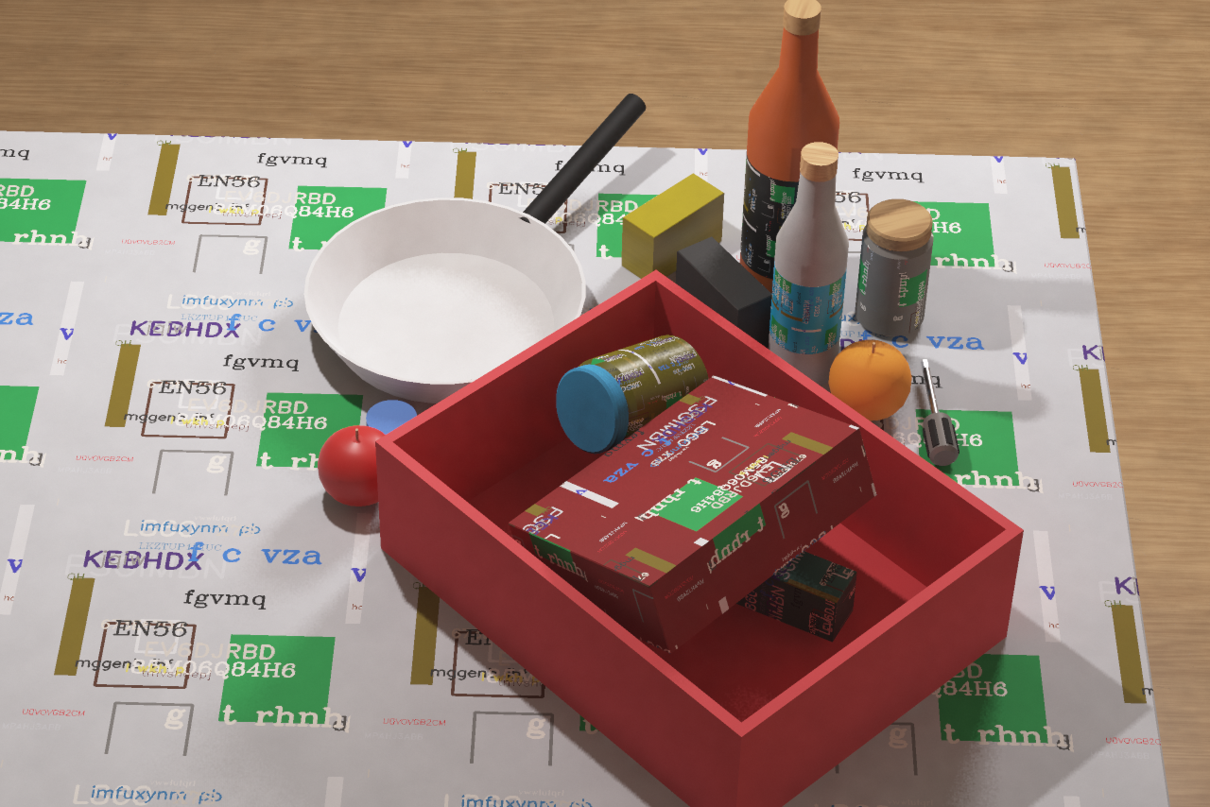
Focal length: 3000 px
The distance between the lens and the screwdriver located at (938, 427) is 2.47 metres.
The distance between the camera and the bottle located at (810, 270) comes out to 2.44 metres.
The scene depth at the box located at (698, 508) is 2.21 metres.
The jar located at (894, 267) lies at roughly 2.52 metres from the camera.
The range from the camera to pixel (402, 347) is 2.56 metres.
